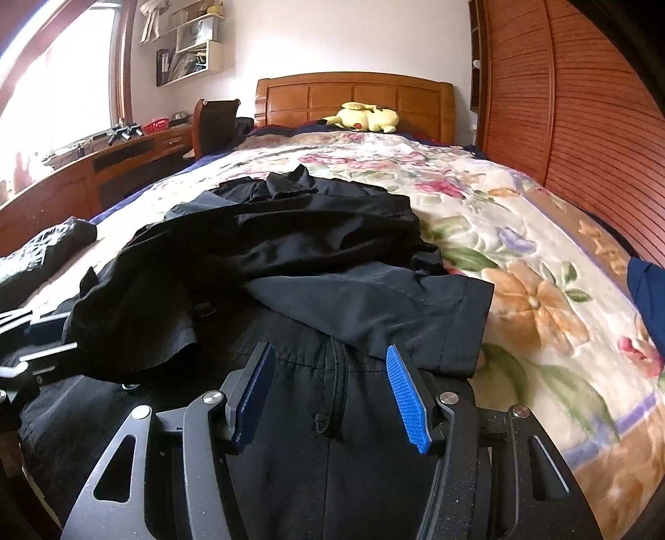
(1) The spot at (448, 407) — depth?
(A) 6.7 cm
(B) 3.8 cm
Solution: A
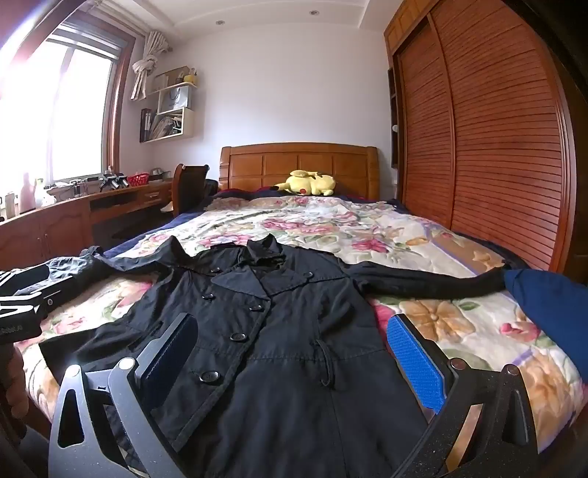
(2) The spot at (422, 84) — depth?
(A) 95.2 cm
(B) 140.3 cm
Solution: A
